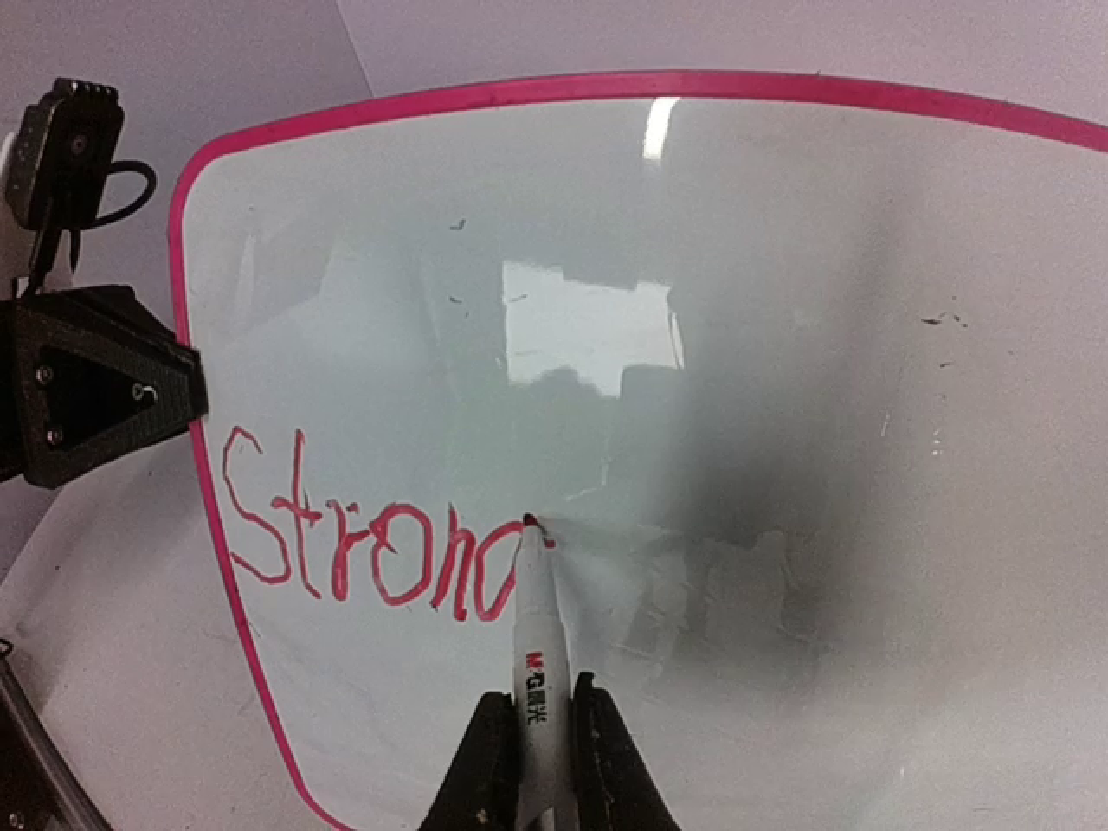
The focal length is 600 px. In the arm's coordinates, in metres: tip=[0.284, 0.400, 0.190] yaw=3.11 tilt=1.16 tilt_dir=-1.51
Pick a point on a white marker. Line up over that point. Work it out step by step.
White marker: pixel (541, 670)
Where the gripper would land: (636, 779)
Gap right in the picture ≈ -0.002 m
Gap up in the picture ≈ 0.007 m
Picture right, in the arm's axes = (cos(yaw), sin(yaw)) = (cos(3.11), sin(3.11)) = (-1.000, 0.032)
Picture up, in the arm's axes = (-sin(yaw), cos(yaw)) = (-0.032, -1.000)
Move = gap right × picture right + gap up × picture up = -0.002 × (-1.000, 0.032) + 0.007 × (-0.032, -1.000) = (0.002, -0.007) m
Target = tip + move = (0.284, 0.400) + (0.002, -0.007) = (0.286, 0.393) m
Length of the move = √(0.002² + (-0.007)²) = 0.007 m
Already lined up (within 0.02 m)? 0.007 < 0.02, so yes
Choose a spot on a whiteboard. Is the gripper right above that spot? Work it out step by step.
Whiteboard: pixel (764, 329)
Where the gripper would land: (636, 779)
Gap right in the picture ≈ 0.049 m
Gap up in the picture ≈ 0.069 m
Picture right, in the arm's axes = (cos(yaw), sin(yaw)) = (cos(3.11), sin(3.11)) = (-1.000, 0.032)
Picture up, in the arm's axes = (-sin(yaw), cos(yaw)) = (-0.032, -1.000)
Move = gap right × picture right + gap up × picture up = 0.049 × (-1.000, 0.032) + 0.069 × (-0.032, -1.000) = (-0.051, -0.067) m
Target = tip + move = (0.284, 0.400) + (-0.051, -0.067) = (0.233, 0.333) m
Length of the move = √((-0.051)² + (-0.067)²) = 0.084 m
Lined up (within 0.02 m)? 0.084 ≥ 0.02, so no
